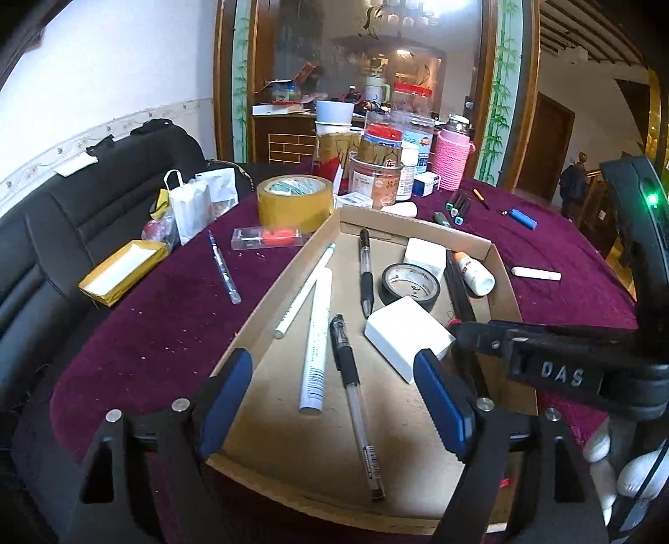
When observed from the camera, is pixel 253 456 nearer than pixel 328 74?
Yes

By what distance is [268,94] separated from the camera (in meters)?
1.066

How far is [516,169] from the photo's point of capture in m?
1.027

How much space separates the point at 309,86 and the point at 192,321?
1530mm

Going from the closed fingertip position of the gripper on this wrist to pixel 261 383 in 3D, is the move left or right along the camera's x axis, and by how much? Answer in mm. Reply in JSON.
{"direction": "left", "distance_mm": 51}

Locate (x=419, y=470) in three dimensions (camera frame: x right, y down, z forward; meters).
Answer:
(0.055, 0.121, 0.125)

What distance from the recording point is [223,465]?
0.325 feet

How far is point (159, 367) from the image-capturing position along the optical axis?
168mm

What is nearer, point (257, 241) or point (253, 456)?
point (253, 456)

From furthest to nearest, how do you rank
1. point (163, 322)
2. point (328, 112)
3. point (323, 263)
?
1. point (328, 112)
2. point (323, 263)
3. point (163, 322)

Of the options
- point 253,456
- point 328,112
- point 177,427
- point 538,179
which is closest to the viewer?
point 177,427

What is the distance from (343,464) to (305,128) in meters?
1.409

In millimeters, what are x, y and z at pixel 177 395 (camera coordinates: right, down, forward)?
(-116, 85, 154)

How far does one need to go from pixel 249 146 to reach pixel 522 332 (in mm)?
1596

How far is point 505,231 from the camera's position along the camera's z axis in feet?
1.365

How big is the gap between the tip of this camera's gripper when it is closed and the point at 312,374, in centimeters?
4.8

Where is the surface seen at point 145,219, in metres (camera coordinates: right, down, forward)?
(-0.787, -0.263, 0.845)

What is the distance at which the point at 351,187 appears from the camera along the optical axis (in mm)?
383

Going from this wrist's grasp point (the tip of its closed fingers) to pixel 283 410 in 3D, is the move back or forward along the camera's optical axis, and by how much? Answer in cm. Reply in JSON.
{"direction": "forward", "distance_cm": 2.7}

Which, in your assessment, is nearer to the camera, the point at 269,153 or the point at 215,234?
the point at 215,234

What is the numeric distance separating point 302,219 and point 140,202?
3.176 ft

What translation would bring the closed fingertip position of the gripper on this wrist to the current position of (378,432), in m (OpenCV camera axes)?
(0.030, 0.065, 0.017)

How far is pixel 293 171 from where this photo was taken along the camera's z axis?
0.556m

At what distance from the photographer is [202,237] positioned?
31.5cm

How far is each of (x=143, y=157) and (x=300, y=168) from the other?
85.2cm

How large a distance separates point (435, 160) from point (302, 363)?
0.539m

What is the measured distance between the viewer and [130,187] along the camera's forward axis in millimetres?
778
